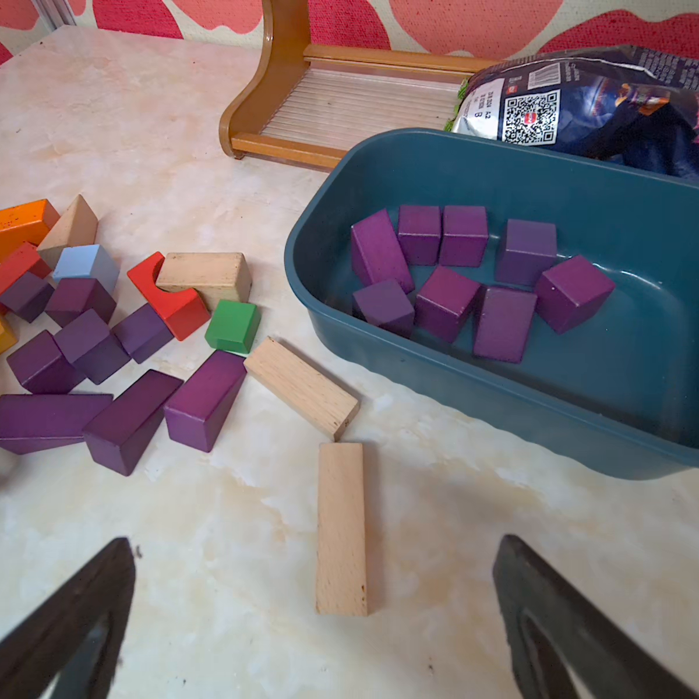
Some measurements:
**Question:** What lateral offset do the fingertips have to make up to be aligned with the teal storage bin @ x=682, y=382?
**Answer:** right: 8.4 inches

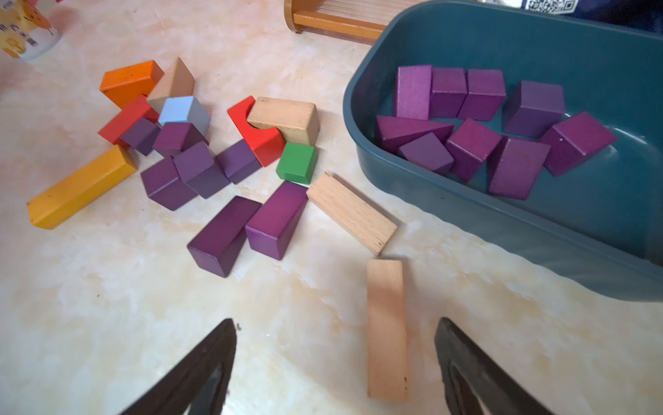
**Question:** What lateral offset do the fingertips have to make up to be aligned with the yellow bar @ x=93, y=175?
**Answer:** left: 9.2 inches

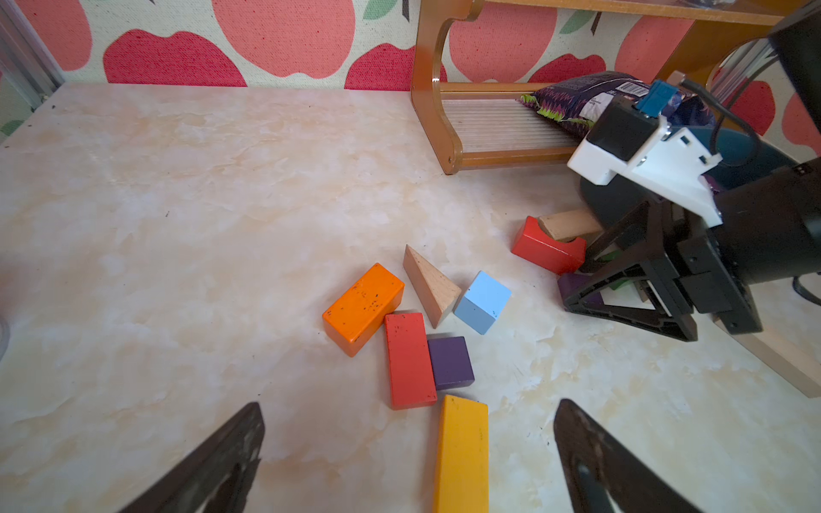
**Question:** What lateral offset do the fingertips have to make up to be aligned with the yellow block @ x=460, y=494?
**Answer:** right: 1.2 inches

